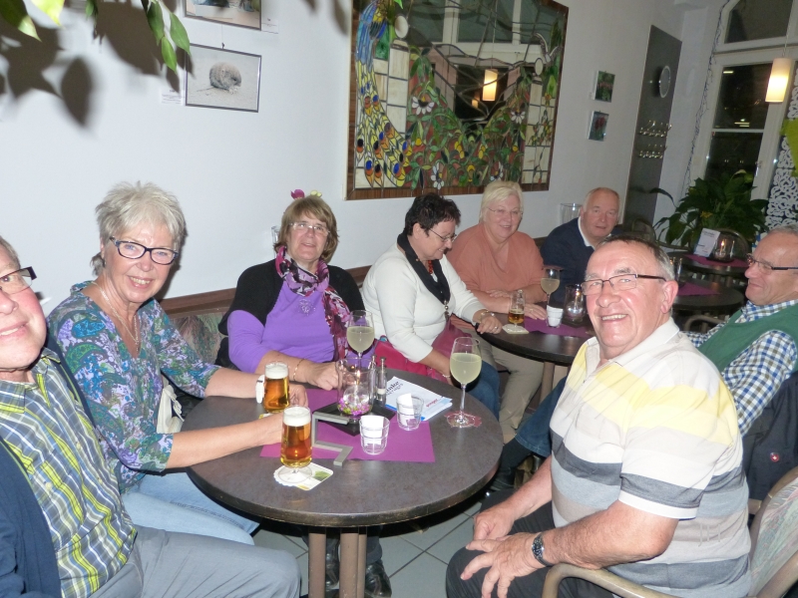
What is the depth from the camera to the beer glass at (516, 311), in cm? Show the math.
Edges: (516, 290), (518, 333)
Physical size across the line of sight ≈ 17.6 cm
Apparent size = √((518 − 516)² + (333 − 290)²) = 43 px
Focal length ≈ 600 px
Depth = focal length × physical size / apparent size = 600 × 17.6 / 43 = 245.6 cm
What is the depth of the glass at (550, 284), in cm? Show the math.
Edges: (552, 265), (548, 299)
Physical size across the line of sight ≈ 14.6 cm
Apparent size = √((552 − 548)² + (299 − 265)²) = 34 px
Depth = focal length × physical size / apparent size = 600 × 14.6 / 34 = 257.6 cm
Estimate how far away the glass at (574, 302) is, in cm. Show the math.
Edges: (576, 284), (573, 326)
Physical size across the line of sight ≈ 18.2 cm
Apparent size = √((576 − 573)² + (326 − 284)²) = 42 px
Depth = focal length × physical size / apparent size = 600 × 18.2 / 42 = 260.0 cm
